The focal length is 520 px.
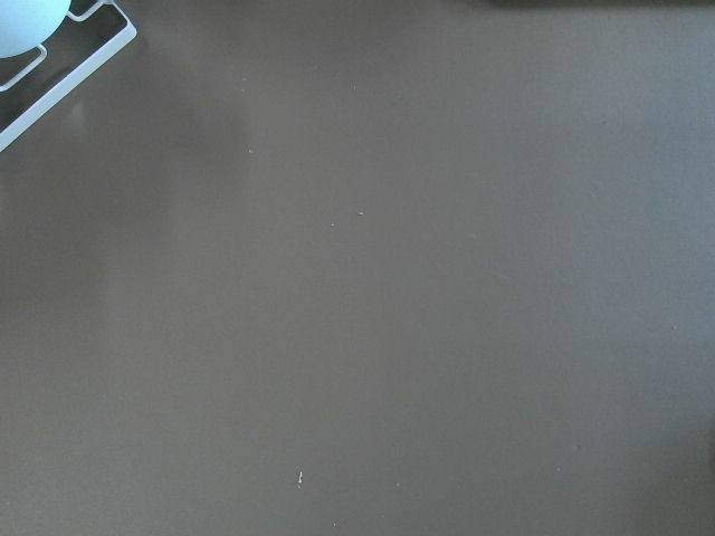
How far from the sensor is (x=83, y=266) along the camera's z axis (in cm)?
35.8

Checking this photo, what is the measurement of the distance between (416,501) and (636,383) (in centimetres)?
18.3

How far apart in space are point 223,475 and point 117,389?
0.094 metres

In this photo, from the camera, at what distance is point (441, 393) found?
37.1 centimetres

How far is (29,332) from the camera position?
0.354 m

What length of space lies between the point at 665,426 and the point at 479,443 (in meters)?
0.141

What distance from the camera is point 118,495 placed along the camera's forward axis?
353 mm

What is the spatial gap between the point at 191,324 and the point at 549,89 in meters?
0.311

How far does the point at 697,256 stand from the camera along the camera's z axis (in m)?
0.390

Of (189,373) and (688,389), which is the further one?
(688,389)

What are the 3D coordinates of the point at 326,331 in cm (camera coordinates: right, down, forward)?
(-2.2, 4.3, 36.8)

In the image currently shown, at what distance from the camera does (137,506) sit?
354 millimetres

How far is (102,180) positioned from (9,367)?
0.142 m

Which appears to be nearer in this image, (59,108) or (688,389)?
(59,108)

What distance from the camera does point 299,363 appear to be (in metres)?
0.366

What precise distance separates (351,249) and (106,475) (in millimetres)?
228

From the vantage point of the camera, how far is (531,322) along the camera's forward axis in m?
0.378

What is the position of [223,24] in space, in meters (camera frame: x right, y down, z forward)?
(-0.096, -0.177, 0.372)

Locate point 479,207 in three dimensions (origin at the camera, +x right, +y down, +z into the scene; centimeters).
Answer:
(8.9, -4.7, 37.9)

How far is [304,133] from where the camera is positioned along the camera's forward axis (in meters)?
0.373

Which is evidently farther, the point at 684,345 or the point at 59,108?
the point at 684,345
